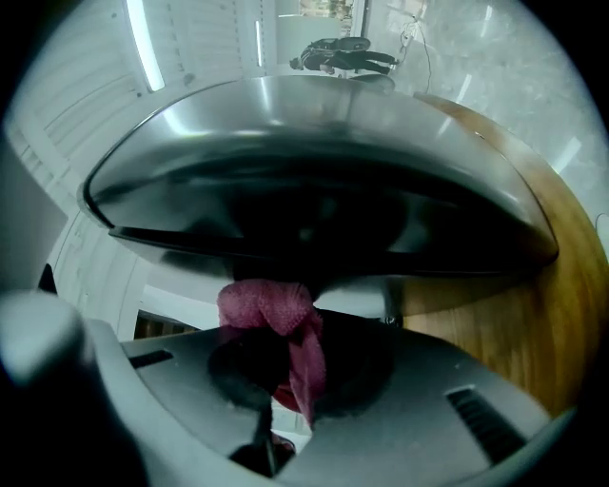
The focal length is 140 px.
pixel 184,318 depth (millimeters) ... 899
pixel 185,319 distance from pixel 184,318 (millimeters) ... 11
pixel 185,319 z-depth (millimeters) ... 902
